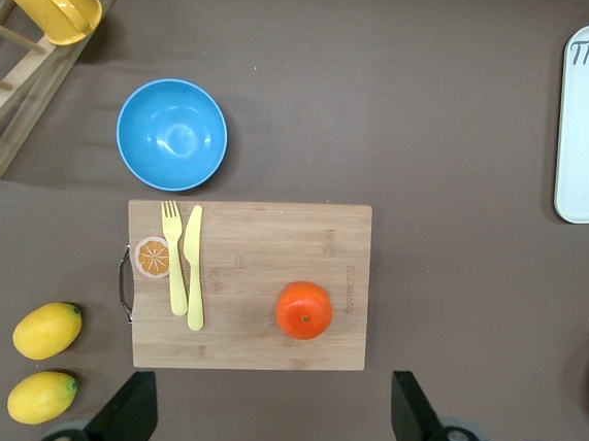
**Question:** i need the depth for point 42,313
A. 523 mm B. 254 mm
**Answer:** A.

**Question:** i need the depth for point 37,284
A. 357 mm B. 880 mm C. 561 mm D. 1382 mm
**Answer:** C.

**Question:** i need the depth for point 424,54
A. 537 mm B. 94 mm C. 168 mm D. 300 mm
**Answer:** A.

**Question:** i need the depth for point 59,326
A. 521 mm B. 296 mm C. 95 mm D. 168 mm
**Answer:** A.

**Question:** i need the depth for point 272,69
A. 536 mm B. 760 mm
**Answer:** A.

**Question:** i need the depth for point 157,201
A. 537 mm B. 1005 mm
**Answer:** A.

